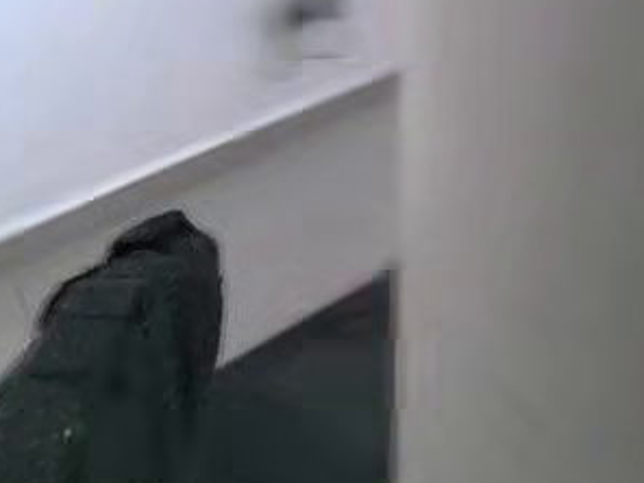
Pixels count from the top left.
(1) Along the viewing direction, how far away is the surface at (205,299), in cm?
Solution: Approx. 10 cm.
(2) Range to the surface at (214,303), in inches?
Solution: Approx. 4 in.
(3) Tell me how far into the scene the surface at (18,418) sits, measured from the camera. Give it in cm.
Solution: Approx. 7 cm.
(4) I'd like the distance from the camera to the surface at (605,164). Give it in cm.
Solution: Approx. 6 cm.
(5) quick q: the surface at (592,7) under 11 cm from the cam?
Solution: Yes.
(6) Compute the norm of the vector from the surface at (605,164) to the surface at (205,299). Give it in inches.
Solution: Approx. 2 in.
